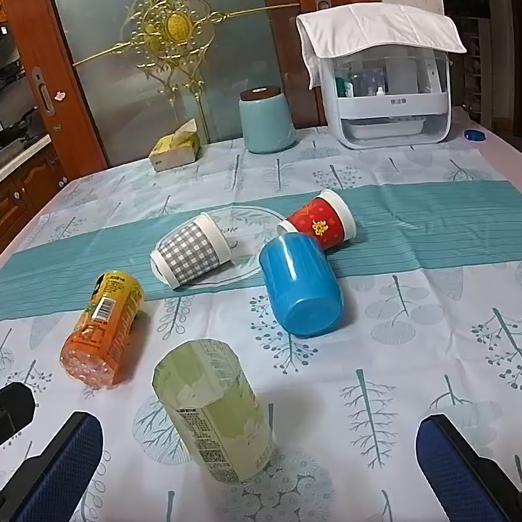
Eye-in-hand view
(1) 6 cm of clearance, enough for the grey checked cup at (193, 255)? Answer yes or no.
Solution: No
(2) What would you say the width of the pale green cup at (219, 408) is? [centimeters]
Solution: 5.7 cm
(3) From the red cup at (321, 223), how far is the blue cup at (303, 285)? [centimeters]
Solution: 12.2 cm
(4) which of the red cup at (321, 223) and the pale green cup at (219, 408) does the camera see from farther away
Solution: The red cup
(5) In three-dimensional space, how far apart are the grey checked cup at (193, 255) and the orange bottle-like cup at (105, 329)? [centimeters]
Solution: 14.5 cm
